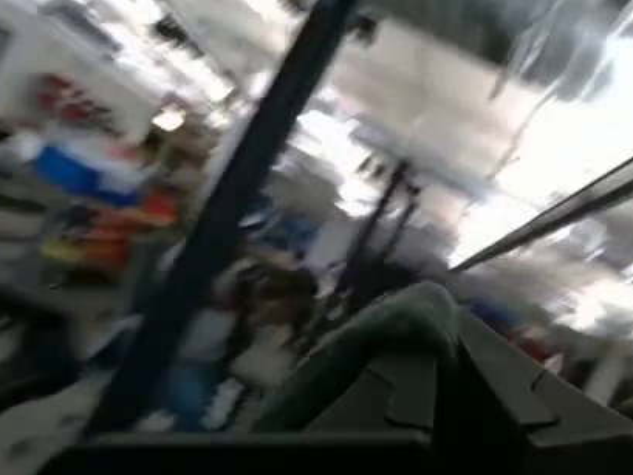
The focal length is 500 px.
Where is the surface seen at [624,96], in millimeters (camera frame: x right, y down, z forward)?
(1481, -683, 2274)

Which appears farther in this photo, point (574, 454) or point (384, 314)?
point (384, 314)

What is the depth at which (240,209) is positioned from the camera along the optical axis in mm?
493

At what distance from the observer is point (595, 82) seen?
7.547 ft

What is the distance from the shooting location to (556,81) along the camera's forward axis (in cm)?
244.6

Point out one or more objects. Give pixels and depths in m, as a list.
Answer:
- olive garment [392, 330]: 0.087 m

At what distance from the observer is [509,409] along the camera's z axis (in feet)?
0.201

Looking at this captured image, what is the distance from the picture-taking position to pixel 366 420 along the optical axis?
0.061 meters

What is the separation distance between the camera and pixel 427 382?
0.070m

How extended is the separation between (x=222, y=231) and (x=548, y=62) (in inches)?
94.34

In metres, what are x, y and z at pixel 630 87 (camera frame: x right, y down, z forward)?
(1.459, -0.703, 2.194)

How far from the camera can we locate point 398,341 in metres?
0.085

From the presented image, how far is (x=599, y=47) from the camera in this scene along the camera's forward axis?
2.097 m

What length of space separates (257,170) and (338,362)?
0.417 m

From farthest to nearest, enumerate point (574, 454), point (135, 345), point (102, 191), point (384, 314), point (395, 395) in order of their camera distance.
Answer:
1. point (102, 191)
2. point (135, 345)
3. point (384, 314)
4. point (395, 395)
5. point (574, 454)

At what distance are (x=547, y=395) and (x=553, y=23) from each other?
251.5cm

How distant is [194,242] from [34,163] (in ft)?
11.506

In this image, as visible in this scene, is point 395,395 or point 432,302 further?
point 432,302
